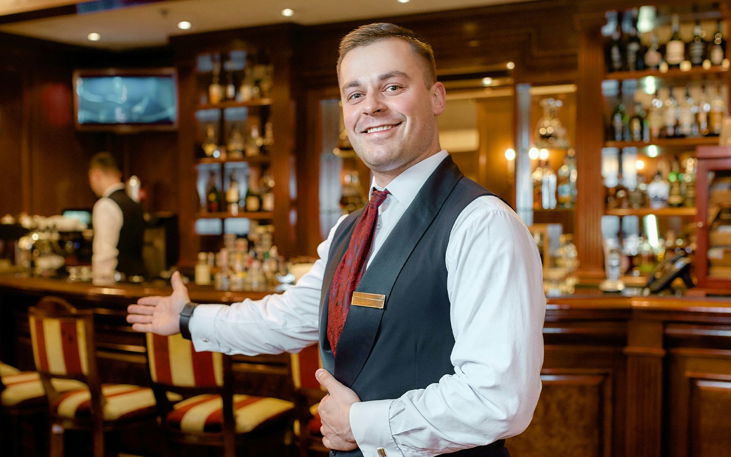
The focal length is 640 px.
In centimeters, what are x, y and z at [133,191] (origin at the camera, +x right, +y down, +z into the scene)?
(-221, -35, 612)

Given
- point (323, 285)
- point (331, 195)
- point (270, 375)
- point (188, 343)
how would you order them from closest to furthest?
point (323, 285), point (188, 343), point (270, 375), point (331, 195)

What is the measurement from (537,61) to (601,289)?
211 centimetres

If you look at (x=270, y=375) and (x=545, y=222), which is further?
(x=545, y=222)

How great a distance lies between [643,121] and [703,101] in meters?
0.38

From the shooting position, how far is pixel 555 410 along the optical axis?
2.40 metres

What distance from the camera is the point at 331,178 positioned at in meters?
5.35

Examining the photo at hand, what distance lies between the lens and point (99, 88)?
5.88m

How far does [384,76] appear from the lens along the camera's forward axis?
3.98 feet

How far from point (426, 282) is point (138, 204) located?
3830 mm

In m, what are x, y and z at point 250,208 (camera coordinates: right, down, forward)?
(-0.98, -0.17, 5.48)

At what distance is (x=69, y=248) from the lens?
14.8 ft

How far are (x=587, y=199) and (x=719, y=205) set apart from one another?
1370mm

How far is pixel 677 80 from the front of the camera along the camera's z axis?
4.30 meters

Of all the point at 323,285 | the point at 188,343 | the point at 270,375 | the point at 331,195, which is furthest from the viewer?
the point at 331,195

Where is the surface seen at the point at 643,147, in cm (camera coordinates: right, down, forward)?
(191, -56, 441)

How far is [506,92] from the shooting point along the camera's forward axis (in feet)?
19.3

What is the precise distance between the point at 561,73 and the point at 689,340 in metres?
2.60

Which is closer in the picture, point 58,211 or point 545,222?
point 545,222

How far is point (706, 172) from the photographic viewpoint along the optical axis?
2.96 m

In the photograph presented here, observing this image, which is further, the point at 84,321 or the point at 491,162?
the point at 491,162

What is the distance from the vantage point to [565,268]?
3283mm

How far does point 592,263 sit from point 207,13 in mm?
3349
